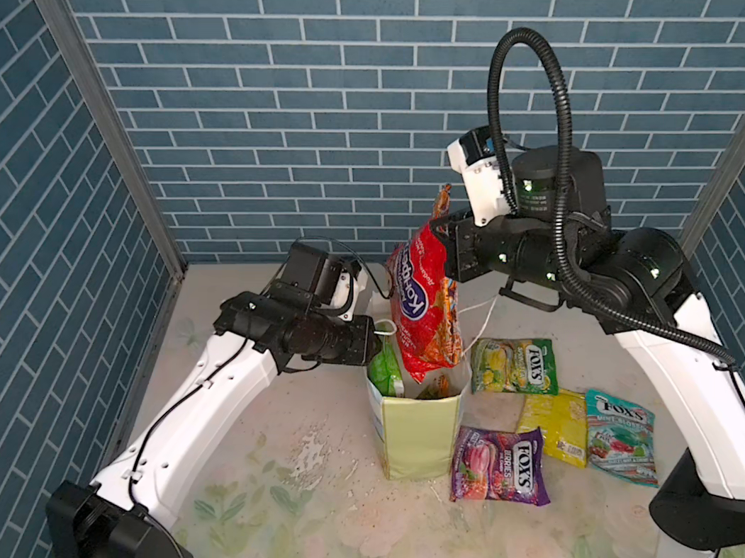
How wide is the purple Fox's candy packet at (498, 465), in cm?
15.6
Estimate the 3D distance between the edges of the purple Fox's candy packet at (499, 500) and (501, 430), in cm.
12.0
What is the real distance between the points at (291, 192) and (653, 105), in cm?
73.0
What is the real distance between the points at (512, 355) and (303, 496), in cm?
47.0
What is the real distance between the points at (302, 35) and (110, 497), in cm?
75.9
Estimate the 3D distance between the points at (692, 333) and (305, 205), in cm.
88.5
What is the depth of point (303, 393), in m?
1.004
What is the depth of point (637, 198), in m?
1.129
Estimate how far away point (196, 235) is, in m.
1.206
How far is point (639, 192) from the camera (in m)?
1.118
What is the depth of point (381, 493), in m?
0.894
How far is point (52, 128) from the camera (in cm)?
84.0
